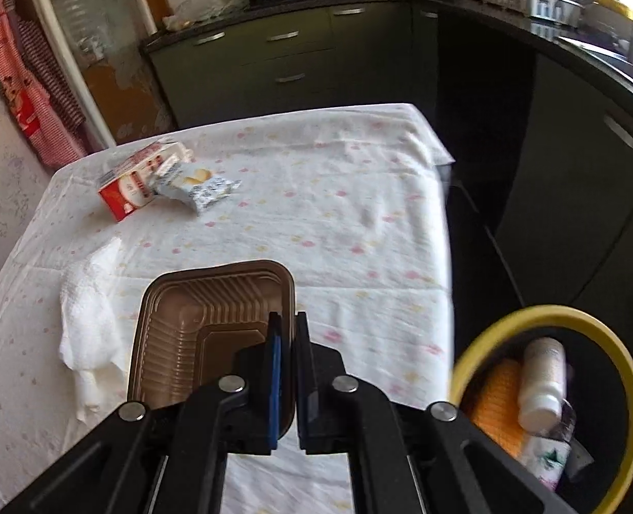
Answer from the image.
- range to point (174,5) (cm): 127.7
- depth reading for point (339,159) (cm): 32.2
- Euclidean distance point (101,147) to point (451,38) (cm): 135.2
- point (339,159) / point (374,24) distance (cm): 125.9
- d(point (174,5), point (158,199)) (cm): 181.2
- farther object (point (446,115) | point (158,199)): point (446,115)
